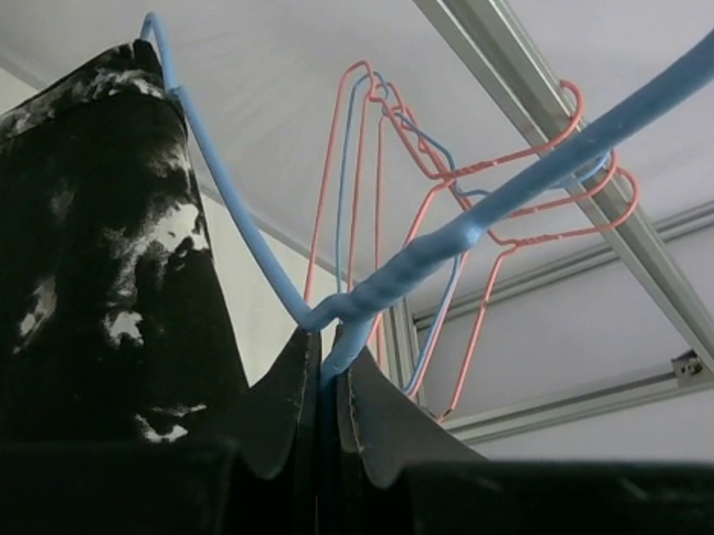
How far away from the viewer does the spot at 682,166 sit?
A: 10.1 in B: 34.2 in C: 15.2 in D: 22.8 in
B
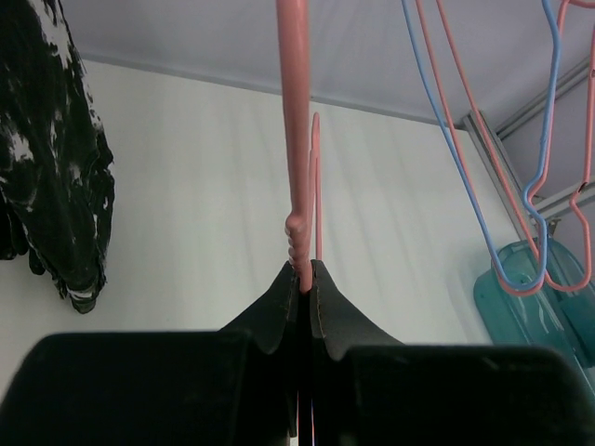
How far away from the viewer does the spot at 256,306 sit?
A: 3.8 in B: 5.5 in
A
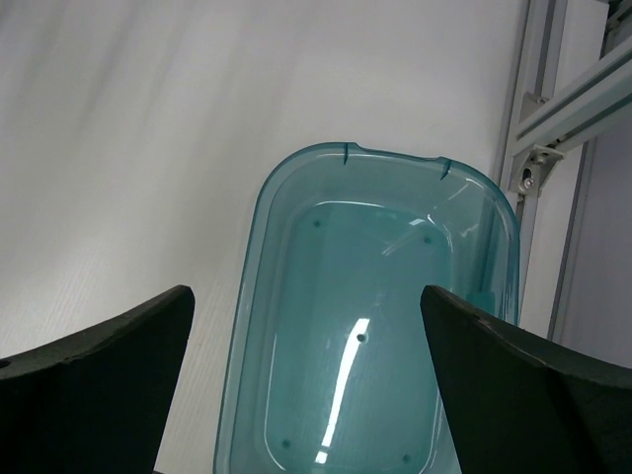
How far away from the viewer does the spot at 408,192 sit?
A: 31.1 in B: 16.2 in
B
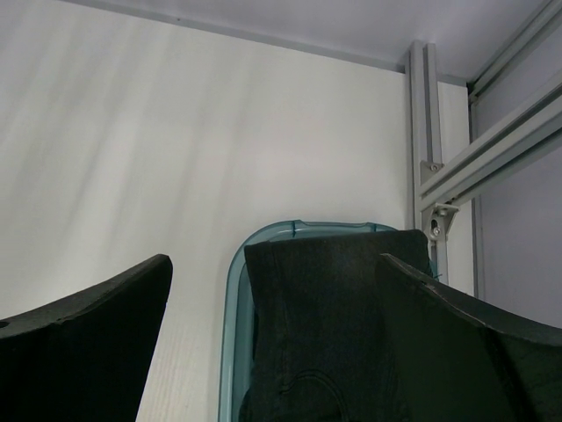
How far away from the viewer does the spot at 54,73 sit?
A: 21.2 in B: 10.2 in
A
